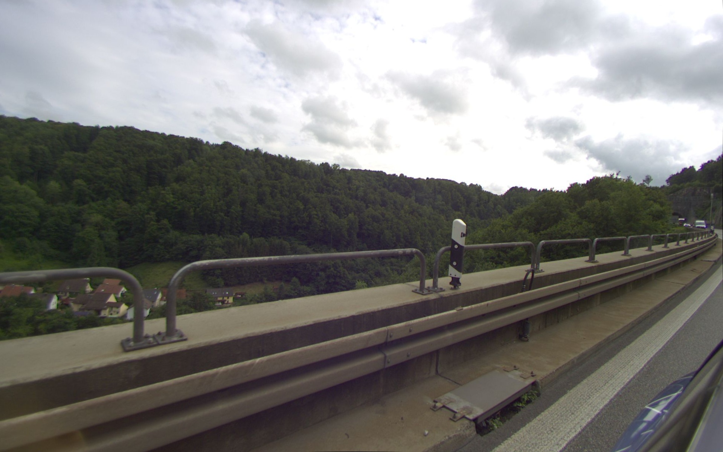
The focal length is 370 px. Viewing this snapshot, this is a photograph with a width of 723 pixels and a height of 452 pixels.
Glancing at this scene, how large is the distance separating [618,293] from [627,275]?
1.25 feet

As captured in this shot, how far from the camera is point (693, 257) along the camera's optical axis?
13.8 meters

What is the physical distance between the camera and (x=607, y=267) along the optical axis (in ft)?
21.9

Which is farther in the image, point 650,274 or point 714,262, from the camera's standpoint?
point 714,262

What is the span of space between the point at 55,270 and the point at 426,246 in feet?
8.47

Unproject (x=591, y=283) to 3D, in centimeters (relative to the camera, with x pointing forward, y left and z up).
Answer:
(582, -366, -93)

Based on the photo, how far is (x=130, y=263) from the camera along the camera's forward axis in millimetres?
1878

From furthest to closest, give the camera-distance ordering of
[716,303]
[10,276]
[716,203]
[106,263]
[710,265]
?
1. [716,203]
2. [710,265]
3. [716,303]
4. [106,263]
5. [10,276]

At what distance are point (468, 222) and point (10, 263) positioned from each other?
10.9 feet

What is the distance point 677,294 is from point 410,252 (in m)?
7.60

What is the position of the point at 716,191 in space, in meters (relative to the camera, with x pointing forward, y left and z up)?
(35.81, -34.47, 2.74)

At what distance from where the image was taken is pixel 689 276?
10046 millimetres

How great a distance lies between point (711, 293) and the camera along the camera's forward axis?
8.25 m

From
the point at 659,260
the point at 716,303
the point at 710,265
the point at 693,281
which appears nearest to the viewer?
the point at 716,303

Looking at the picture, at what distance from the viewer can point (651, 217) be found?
261 feet

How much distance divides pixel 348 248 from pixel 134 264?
1.36 m

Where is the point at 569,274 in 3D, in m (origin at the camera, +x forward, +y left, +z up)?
(5.41, -3.08, -0.73)

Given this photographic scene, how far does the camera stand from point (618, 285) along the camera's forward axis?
704 centimetres

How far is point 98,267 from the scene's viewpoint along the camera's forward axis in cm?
178

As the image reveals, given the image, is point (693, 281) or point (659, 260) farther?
point (693, 281)

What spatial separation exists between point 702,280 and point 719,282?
324 millimetres

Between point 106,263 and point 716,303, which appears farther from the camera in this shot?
point 716,303

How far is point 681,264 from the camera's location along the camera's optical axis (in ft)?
39.2
